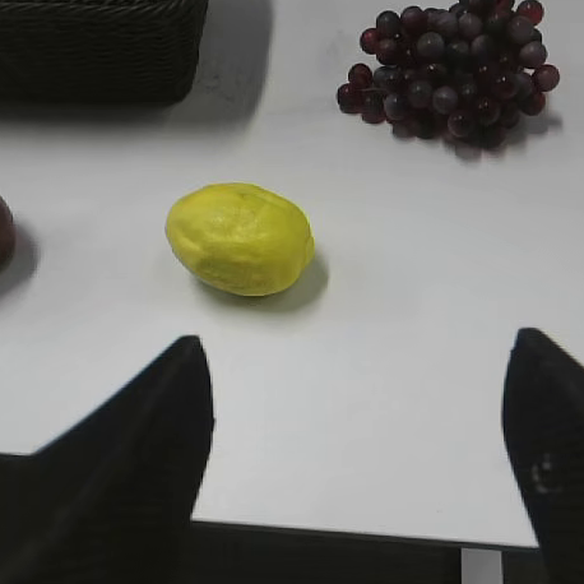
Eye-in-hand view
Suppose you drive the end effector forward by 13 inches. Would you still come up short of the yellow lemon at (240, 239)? no
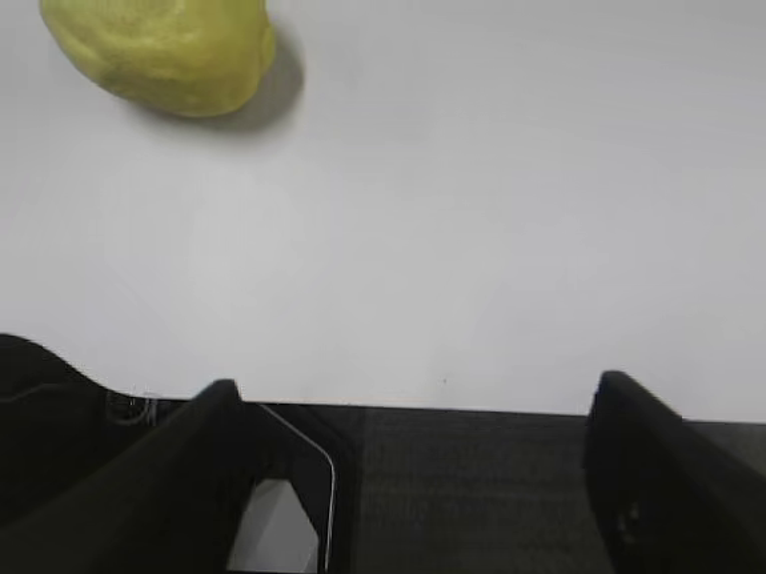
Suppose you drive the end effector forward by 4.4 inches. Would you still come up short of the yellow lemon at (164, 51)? yes
